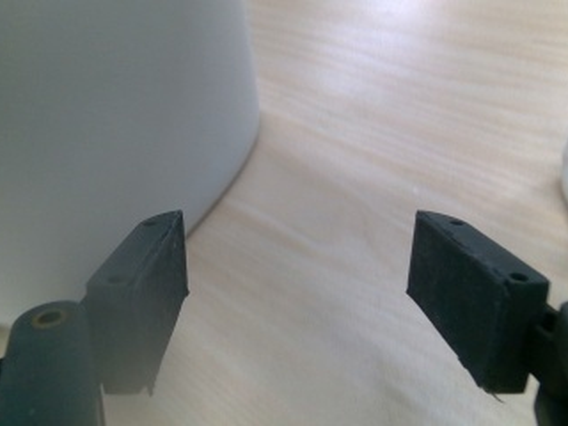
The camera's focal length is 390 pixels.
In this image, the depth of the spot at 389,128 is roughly 0.213 meters.
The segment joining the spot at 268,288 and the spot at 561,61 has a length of 0.216 meters.
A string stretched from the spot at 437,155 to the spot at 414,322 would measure 0.089 meters.
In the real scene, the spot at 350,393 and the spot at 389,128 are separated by 0.137 meters, point to point.
